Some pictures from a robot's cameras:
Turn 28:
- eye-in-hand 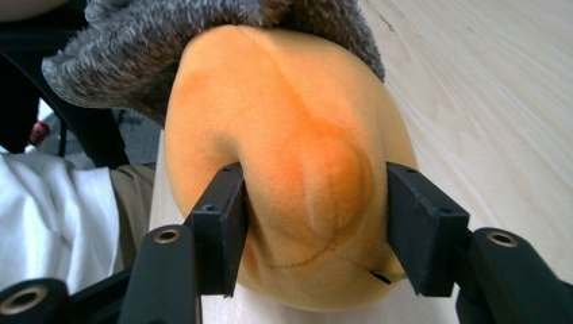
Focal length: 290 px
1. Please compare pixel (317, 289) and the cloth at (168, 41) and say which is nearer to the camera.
Pixel (317, 289)
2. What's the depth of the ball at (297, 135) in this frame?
Roughly 83 mm
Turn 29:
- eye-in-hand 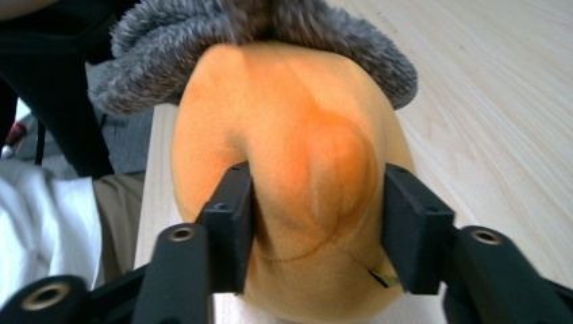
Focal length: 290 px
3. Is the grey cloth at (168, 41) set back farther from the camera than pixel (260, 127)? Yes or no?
Yes
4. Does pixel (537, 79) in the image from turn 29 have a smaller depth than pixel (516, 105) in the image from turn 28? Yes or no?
No
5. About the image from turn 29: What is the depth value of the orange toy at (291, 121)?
Roughly 83 mm
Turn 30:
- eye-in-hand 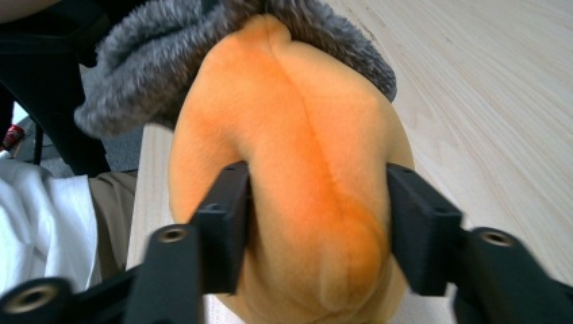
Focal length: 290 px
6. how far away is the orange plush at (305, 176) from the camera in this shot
Roughly 84 mm
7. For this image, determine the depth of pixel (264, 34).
Roughly 99 mm
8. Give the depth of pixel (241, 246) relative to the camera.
Roughly 81 mm
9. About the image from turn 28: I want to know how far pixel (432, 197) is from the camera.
Roughly 76 mm
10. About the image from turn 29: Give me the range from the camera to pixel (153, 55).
Roughly 125 mm
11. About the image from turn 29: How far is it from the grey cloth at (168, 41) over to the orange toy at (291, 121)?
Roughly 75 mm
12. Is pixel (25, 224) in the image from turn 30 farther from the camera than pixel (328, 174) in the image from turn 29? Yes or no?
Yes
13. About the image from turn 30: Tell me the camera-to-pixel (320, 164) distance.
Roughly 86 mm
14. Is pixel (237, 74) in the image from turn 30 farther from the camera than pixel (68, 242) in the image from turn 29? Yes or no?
No
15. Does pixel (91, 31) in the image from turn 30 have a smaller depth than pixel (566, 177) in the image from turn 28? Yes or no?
No
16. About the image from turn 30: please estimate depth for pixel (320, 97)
Roughly 94 mm
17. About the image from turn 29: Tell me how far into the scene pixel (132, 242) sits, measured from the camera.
Roughly 291 mm
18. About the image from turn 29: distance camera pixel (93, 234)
Roughly 279 mm
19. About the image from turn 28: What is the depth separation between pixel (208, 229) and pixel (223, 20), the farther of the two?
Roughly 47 mm
